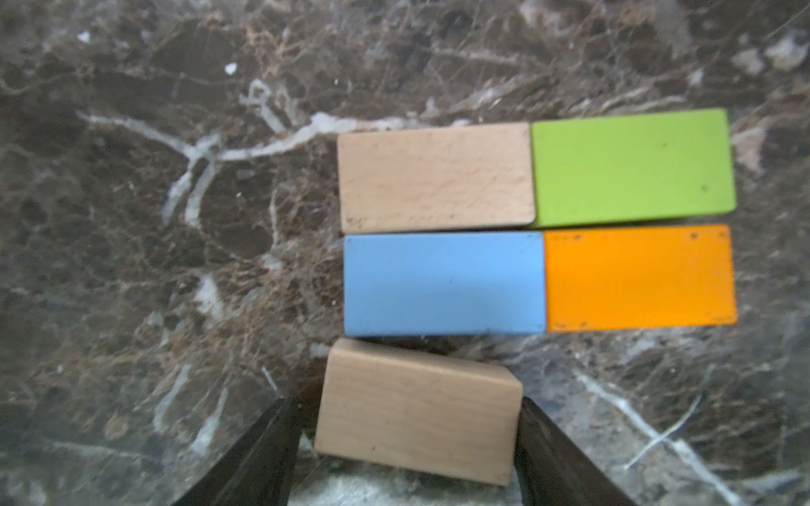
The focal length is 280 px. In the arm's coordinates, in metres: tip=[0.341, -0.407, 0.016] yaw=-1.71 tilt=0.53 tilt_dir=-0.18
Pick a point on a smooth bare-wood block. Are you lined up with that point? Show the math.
Smooth bare-wood block: at (420, 412)
Spot straight below the gripper: (401, 412)
Gap right in the image ≈ 0.005 m
Gap up in the image ≈ 0.006 m
Image right, in the arm's axes = (cos(yaw), sin(yaw)) = (cos(-1.71), sin(-1.71)) = (-0.139, -0.990)
Image up, in the arm's axes = (-sin(yaw), cos(yaw)) = (0.990, -0.139)
Move = gap right × image right + gap up × image up = 0.005 × (-0.139, -0.990) + 0.006 × (0.990, -0.139) = (0.005, -0.006) m
Goal = tip + move = (0.341, -0.407) + (0.005, -0.006) = (0.346, -0.413) m
Length of the move = √(0.005² + (-0.006)²) = 0.008 m
Lined up (within 0.02 m)? 0.008 < 0.02, so yes
